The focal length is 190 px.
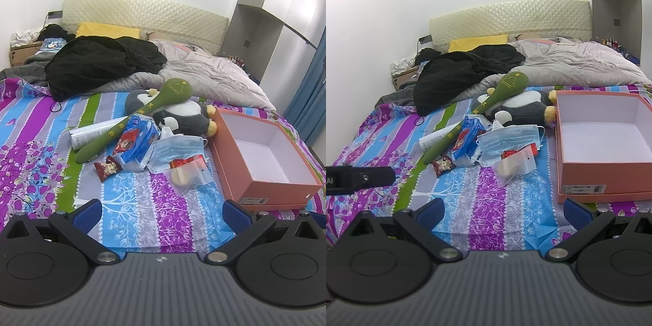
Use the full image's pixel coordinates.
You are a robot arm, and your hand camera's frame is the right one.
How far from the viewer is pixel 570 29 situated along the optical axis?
1.48m

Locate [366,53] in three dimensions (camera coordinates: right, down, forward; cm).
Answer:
(-123.2, -103.1, 128.7)

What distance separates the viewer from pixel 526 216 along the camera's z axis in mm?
377

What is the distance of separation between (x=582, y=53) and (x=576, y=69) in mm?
448

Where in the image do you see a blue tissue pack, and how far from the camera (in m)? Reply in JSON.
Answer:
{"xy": [466, 138], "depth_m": 0.510}

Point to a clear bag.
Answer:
(514,167)

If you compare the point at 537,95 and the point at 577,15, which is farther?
the point at 577,15

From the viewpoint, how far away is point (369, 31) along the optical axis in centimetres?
121.3

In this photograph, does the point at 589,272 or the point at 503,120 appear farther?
the point at 503,120

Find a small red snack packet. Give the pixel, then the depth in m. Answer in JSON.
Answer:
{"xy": [442, 164], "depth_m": 0.522}

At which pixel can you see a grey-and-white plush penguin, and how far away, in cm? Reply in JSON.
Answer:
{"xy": [521, 106], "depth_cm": 54.1}

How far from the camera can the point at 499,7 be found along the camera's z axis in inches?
57.29

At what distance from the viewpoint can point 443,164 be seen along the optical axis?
0.52m

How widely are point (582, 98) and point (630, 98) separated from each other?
0.17m

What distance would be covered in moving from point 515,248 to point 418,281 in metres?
0.34

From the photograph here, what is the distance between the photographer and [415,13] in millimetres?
1548

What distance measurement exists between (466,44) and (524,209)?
1.85m

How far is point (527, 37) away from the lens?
1589mm

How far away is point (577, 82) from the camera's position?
715mm

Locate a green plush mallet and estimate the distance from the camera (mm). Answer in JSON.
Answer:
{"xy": [491, 100], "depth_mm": 582}

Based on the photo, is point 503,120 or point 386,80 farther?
point 386,80

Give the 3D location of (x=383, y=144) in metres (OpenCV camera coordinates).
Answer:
(-0.465, -0.076, 0.723)
